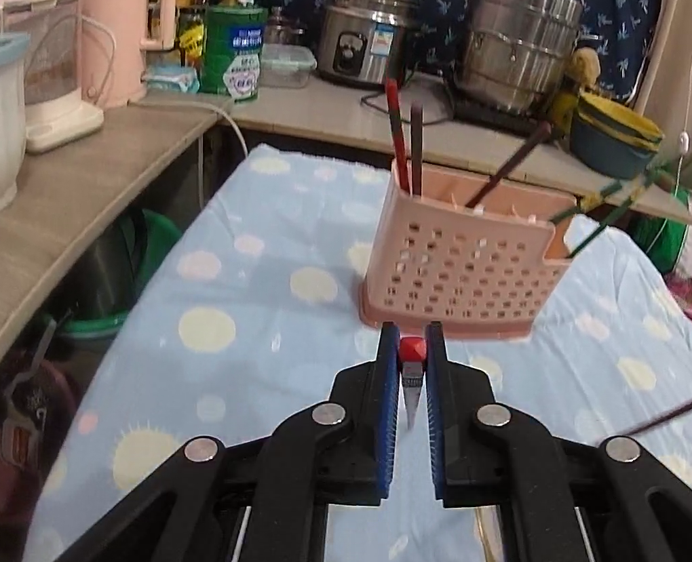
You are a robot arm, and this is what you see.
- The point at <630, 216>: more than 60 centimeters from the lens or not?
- yep
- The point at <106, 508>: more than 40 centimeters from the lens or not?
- nope
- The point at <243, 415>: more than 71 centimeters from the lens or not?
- nope
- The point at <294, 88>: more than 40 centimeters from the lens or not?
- yep
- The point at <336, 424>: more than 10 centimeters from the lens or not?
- nope
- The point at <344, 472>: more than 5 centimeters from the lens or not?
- yep
